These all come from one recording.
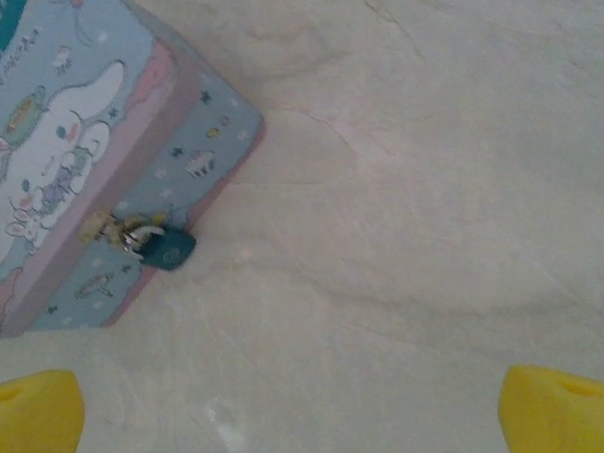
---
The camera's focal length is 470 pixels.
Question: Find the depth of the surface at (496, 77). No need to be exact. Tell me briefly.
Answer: I'd say 204 mm.

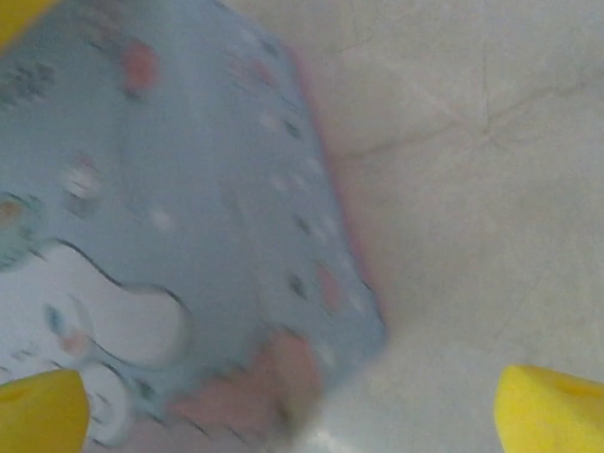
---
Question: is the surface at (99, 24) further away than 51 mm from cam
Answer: Yes.

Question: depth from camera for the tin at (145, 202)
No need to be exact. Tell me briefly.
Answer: Roughly 106 mm.

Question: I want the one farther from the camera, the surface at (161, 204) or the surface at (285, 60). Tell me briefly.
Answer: The surface at (285, 60) is farther.

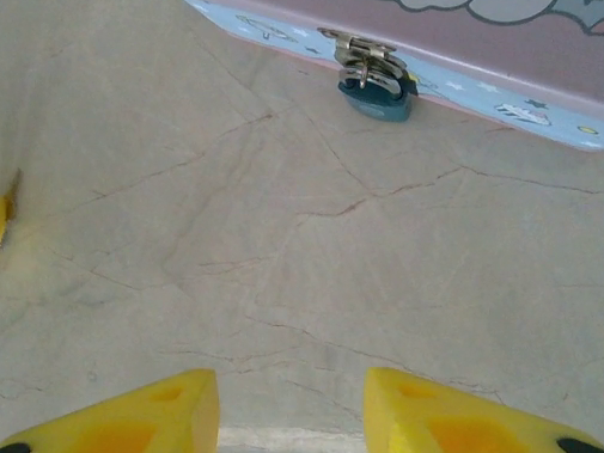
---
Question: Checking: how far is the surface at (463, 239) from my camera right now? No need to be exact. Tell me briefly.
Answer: Roughly 184 mm from the viewpoint.

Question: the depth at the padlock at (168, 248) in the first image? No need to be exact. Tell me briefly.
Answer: It's roughly 251 mm from the lens.

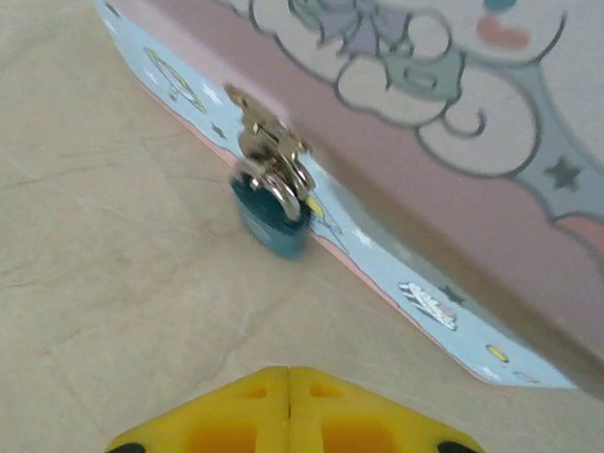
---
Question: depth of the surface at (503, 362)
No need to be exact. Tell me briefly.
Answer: 103 mm, roughly.

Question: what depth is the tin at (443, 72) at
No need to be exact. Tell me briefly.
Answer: I'd estimate 77 mm.

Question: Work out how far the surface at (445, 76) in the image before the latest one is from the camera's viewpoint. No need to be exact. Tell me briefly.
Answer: Its depth is about 133 mm.

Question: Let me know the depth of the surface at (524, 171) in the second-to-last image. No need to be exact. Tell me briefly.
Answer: The surface at (524, 171) in the second-to-last image sits about 176 mm away.

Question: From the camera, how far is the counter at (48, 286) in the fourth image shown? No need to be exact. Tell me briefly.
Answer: 150 mm from the camera.

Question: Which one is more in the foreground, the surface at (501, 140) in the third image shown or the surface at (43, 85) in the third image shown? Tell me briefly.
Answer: The surface at (501, 140) in the third image shown is closest.

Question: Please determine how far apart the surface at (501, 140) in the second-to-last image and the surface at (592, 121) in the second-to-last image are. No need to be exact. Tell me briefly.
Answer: ~55 mm

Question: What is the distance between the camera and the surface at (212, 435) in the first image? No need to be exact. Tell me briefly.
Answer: About 248 mm.

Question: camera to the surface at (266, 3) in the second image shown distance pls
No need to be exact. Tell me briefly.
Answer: Close to 178 mm.

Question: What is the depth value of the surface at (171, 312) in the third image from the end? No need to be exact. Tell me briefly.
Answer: 103 mm.

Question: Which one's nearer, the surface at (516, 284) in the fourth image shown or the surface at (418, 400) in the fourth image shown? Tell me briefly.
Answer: Going with the surface at (516, 284) in the fourth image shown.

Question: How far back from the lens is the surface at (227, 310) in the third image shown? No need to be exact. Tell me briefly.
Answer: Close to 215 mm.

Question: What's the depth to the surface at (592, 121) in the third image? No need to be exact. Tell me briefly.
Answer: The camera is 123 mm from the surface at (592, 121) in the third image.

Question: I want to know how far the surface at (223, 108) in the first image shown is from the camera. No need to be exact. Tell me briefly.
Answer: Looks like 226 mm.

